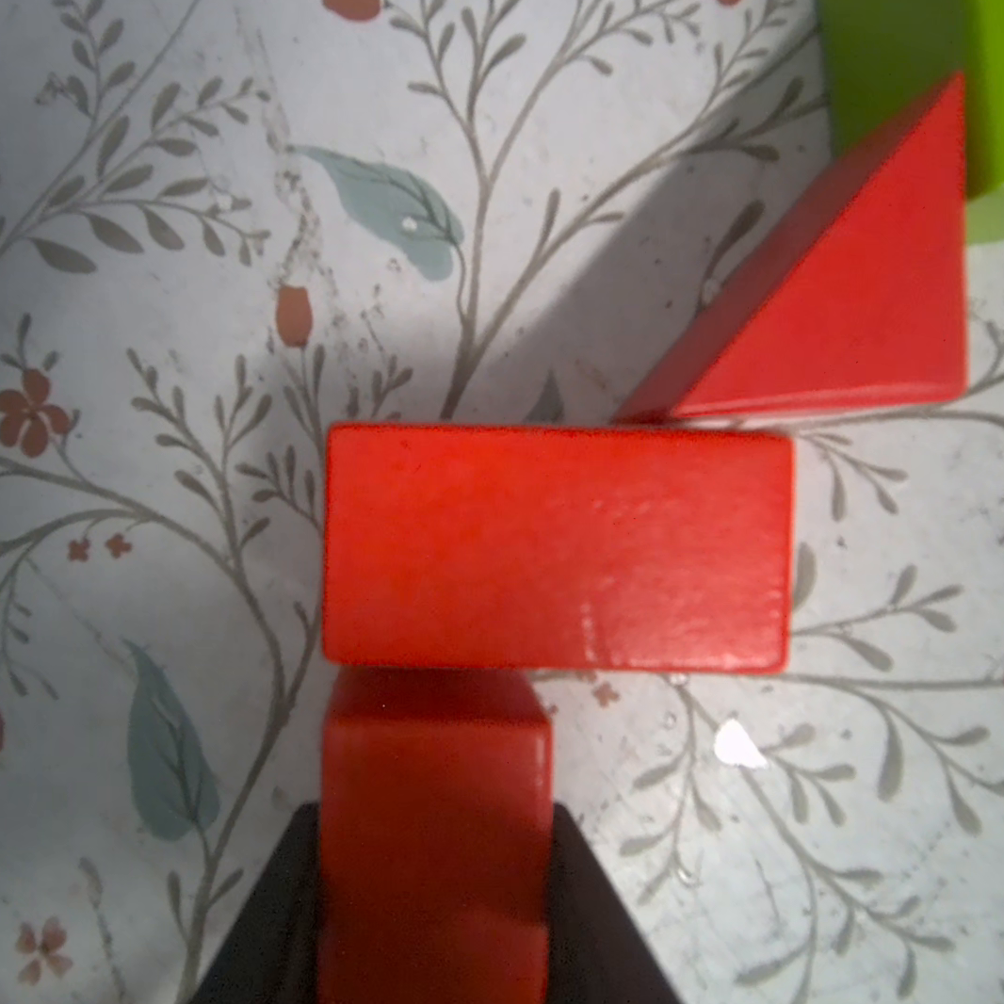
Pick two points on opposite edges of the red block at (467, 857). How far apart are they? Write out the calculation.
Actual size ≈ 2.8 cm
Edges: (320, 854), (549, 860)
Apparent size = √((549 − 320)² + (860 − 854)²) = 229 px
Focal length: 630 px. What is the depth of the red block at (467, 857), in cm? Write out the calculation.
Depth = focal length × actual size ÷ apparent size = 630 × 2.8 ÷ 229 = 7.7 cm
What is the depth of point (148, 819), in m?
0.109
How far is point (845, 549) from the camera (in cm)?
10.8
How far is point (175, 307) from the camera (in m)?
0.108
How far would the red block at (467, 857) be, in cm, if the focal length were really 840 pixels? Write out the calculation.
Depth = focal length × actual size ÷ apparent size = 840 × 2.8 ÷ 229 = 10.3 cm
